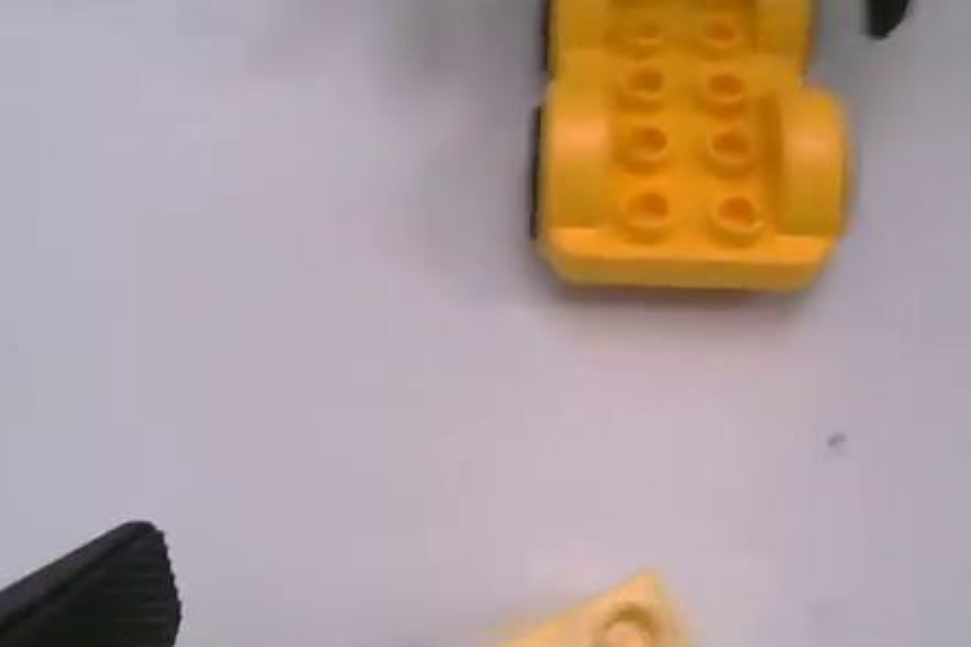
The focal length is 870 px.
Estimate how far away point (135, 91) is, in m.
0.20
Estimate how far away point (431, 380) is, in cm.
16.2
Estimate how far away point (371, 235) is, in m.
0.18
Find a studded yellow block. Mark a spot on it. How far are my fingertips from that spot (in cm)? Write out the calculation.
Where the fingertips would meet: at (588, 568), depth ≈ 9.5 cm
Studded yellow block: at (689, 164), depth ≈ 16.7 cm
Forward = object depth - fingertip depth = 16.7 - 9.5 = 7.2 cm
Right of the fingertips ≈ 2.0 cm
Down from the fingertips ≈ -5.2 cm
Total distance = √(forward² + right² + down²) = √(7.2² + 2.0² + (-5.2)²) = 9.1 cm
